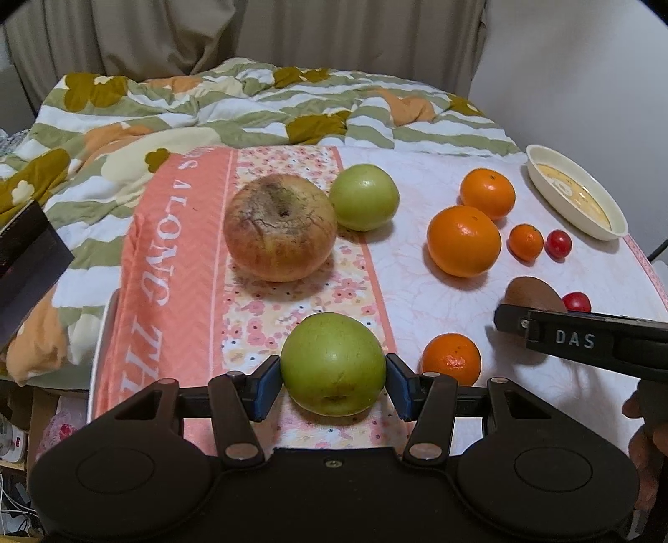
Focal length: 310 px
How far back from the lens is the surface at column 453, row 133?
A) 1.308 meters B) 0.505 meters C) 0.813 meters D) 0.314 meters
C) 0.813 meters
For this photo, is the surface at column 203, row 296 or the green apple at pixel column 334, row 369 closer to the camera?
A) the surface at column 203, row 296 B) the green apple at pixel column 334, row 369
B) the green apple at pixel column 334, row 369
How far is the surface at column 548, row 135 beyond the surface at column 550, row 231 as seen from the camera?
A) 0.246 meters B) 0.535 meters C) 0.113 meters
B) 0.535 meters
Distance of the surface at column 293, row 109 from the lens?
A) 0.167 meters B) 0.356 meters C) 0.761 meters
C) 0.761 meters
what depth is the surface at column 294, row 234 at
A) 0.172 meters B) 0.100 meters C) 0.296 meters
A) 0.172 meters
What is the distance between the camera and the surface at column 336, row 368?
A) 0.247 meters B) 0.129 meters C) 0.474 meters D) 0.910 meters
B) 0.129 meters
